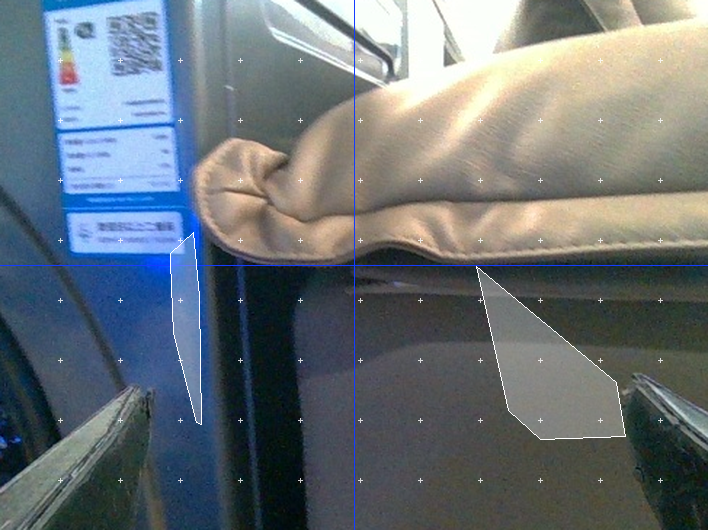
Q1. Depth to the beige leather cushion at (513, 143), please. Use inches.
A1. 9.4 inches.

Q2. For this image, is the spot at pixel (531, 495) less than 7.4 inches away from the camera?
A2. No.

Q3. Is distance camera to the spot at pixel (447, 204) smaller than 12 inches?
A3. Yes.

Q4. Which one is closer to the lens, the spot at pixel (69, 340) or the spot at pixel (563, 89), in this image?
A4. The spot at pixel (563, 89).

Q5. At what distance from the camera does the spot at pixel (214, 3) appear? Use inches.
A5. 10.2 inches.

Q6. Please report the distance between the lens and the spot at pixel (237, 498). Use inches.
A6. 11.7 inches.

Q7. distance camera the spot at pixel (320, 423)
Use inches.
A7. 11.6 inches.

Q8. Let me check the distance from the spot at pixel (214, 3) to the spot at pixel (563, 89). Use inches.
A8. 6.2 inches.

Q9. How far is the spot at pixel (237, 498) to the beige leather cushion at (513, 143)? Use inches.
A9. 8.7 inches.

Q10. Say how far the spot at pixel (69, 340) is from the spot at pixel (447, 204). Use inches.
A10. 8.1 inches.

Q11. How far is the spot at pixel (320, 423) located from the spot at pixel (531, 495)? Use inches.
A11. 4.1 inches.

